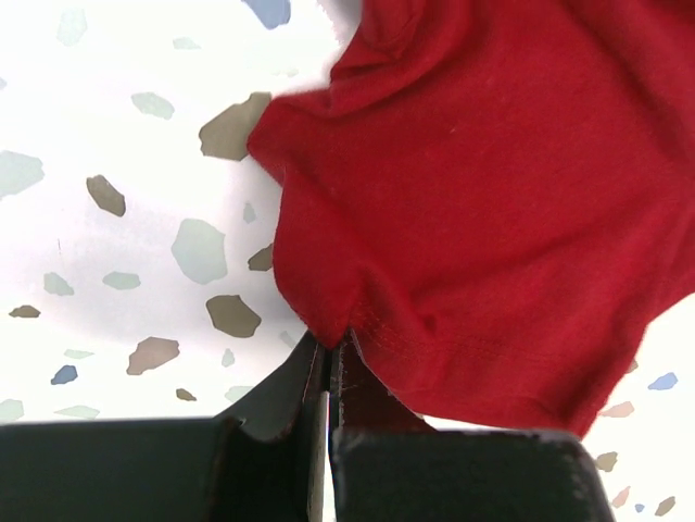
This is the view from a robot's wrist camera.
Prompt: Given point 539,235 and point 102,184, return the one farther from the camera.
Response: point 539,235

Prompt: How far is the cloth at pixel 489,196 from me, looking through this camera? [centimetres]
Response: 15.0

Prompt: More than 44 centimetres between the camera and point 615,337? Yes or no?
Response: no

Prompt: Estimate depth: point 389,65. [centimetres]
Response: 12.6

